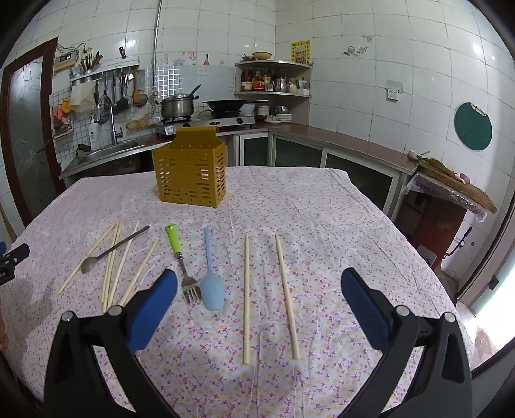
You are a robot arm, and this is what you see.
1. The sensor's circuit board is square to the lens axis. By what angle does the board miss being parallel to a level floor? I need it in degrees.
58
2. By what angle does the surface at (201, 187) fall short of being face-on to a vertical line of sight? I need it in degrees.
89
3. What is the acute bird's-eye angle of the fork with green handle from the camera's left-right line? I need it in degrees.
60
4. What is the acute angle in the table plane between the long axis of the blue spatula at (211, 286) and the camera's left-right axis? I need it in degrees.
76
